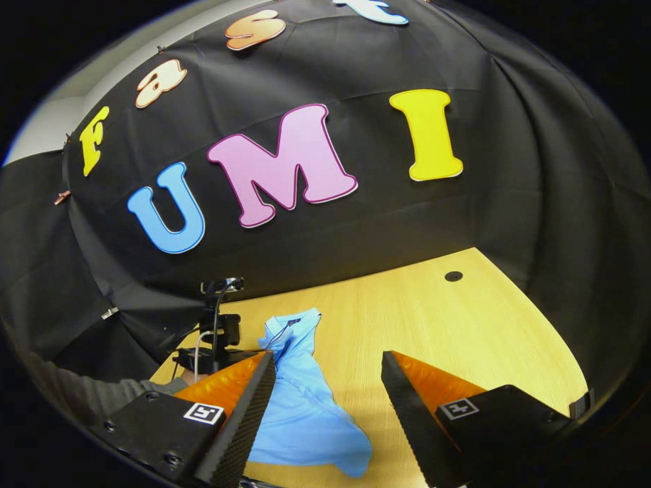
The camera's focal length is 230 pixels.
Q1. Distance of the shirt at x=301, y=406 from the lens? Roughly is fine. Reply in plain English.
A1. The range from the camera to the shirt at x=301, y=406 is 12 in.

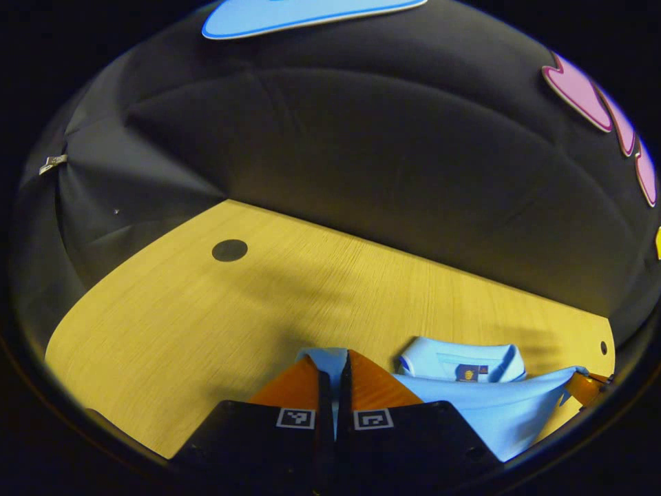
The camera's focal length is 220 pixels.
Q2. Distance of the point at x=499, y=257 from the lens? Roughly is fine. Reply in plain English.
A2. The range from the camera to the point at x=499, y=257 is 9 in.

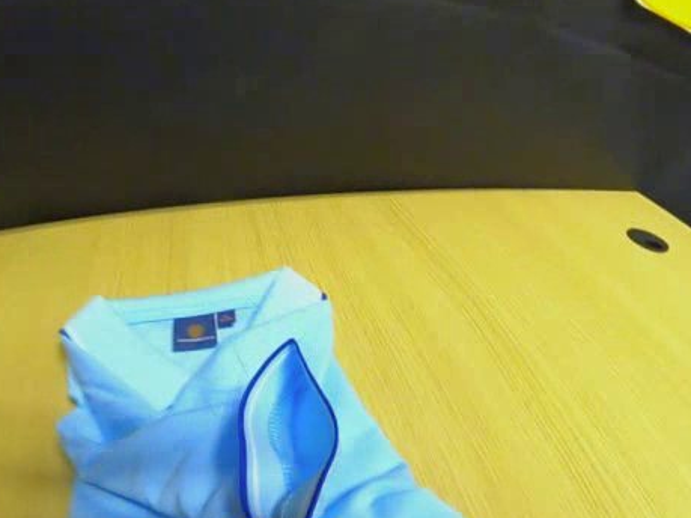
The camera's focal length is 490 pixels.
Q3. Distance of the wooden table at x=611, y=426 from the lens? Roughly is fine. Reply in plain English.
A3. The range from the camera to the wooden table at x=611, y=426 is 9 in.

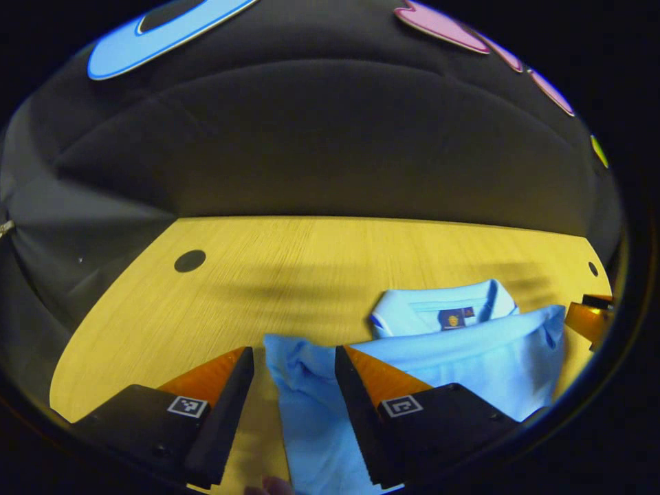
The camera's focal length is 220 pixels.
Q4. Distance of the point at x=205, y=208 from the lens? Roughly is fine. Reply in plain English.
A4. The range from the camera to the point at x=205, y=208 is 12 in.

